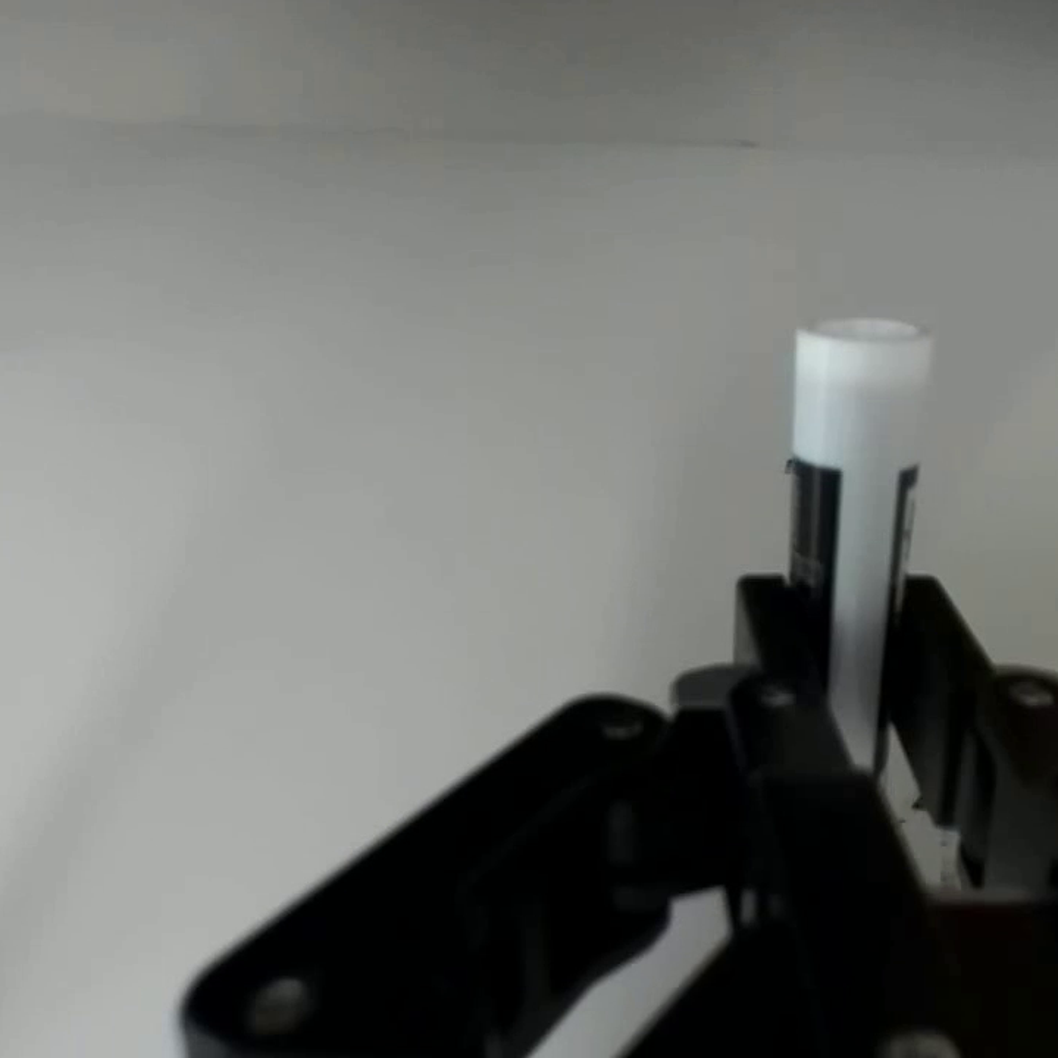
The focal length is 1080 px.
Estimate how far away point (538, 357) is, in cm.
36.7
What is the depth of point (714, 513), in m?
0.299
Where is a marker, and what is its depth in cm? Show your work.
Location: (863, 357)
Opposite edges: (791, 535), (908, 548)
Size in pixels = sqrt((908 - 791)**2 + (548 - 535)**2) = 118 px
Actual size ~ 1.6 cm
Depth = focal length * actual size / size in pixels = 1080 * 1.6 / 118 = 14.6 cm
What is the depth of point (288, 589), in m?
0.281
